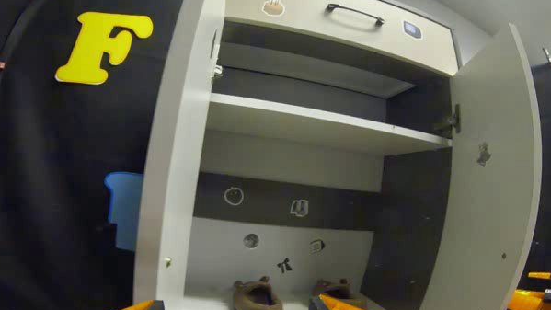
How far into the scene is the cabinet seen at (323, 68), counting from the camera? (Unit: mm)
656 millimetres.
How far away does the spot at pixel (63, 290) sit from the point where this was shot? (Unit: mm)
697 millimetres.
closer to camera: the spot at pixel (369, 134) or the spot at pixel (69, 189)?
The spot at pixel (369, 134).
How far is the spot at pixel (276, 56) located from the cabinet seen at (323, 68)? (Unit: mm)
117 millimetres.
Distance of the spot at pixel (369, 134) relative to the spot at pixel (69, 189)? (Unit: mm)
863 millimetres.
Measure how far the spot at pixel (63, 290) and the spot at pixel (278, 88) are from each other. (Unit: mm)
1001 millimetres.
